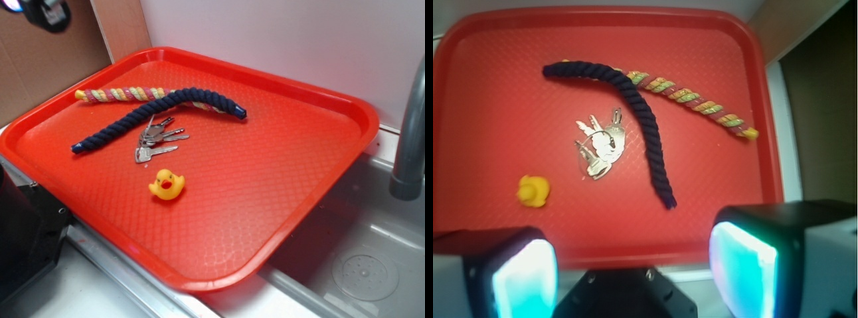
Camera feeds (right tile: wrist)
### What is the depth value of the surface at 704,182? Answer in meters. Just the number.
0.248

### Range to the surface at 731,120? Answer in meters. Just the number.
0.245

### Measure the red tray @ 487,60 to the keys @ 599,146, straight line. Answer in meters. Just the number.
0.171

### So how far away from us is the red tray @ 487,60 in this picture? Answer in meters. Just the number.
0.244

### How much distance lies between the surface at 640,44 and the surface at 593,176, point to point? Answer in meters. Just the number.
0.172

